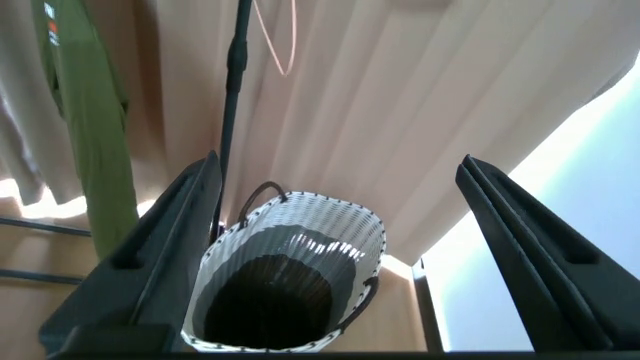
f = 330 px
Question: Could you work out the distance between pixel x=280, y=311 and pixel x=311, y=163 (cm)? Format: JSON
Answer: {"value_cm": 47.4}

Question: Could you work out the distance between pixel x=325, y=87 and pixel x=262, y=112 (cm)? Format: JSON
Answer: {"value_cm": 17.3}

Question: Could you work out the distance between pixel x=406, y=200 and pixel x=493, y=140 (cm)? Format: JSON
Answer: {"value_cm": 33.5}

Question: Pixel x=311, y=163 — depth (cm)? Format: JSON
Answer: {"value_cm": 96.5}

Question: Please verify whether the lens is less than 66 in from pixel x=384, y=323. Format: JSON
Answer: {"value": true}

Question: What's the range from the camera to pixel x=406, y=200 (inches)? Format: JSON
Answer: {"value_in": 44.0}

